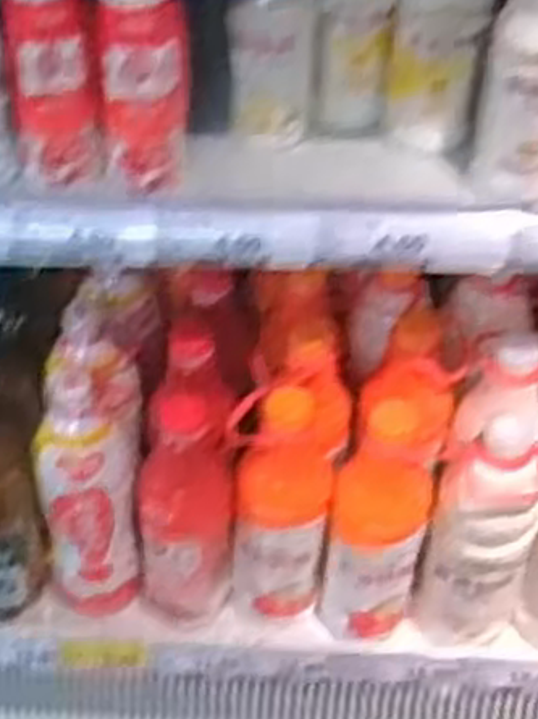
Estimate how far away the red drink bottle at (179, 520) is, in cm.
113.1
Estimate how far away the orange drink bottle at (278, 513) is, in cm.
112.7
